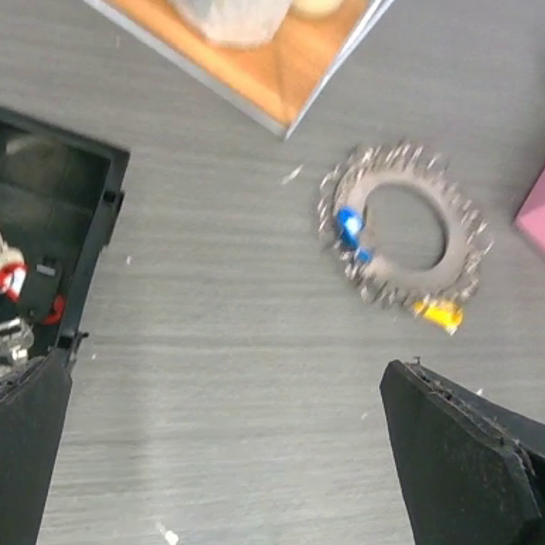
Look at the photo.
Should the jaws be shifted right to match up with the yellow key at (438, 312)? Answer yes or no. yes
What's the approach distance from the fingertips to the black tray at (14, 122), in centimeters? approximately 19.9 centimeters
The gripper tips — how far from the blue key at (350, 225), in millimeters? approximately 328 millimeters
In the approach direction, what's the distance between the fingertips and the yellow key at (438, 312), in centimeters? approximately 21.1 centimeters
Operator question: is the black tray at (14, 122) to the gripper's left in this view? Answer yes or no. yes
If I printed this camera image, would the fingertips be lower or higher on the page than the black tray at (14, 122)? lower
